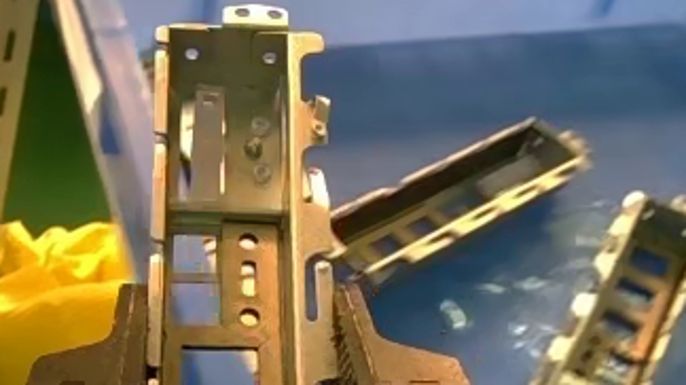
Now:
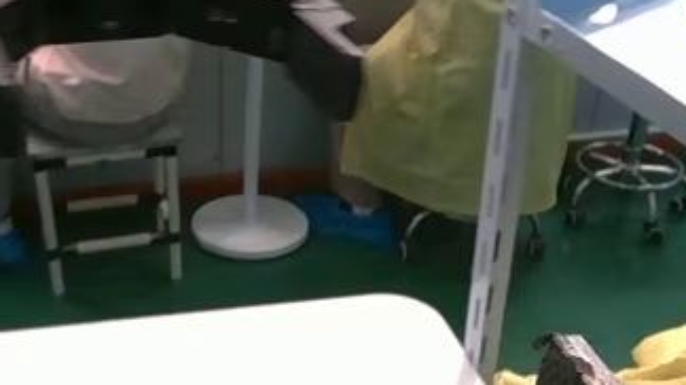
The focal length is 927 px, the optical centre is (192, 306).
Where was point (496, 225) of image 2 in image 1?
[0, 80]
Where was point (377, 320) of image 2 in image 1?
out of view
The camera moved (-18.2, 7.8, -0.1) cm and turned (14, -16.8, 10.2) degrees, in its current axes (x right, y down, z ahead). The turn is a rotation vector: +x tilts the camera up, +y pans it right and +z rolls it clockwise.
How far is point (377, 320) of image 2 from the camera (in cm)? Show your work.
In image 1: out of view, so can't triangulate
Depth: about 79.4 cm
